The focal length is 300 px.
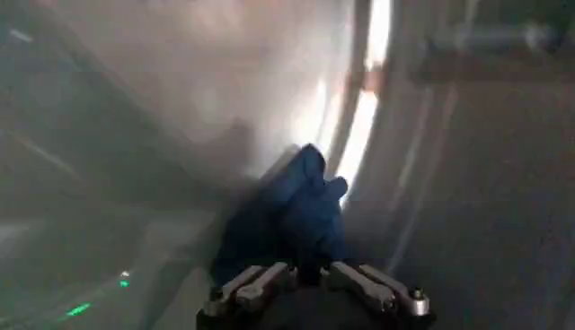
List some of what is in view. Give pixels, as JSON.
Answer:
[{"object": "navy clothes", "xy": [292, 215]}]

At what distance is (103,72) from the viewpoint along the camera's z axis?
145 mm
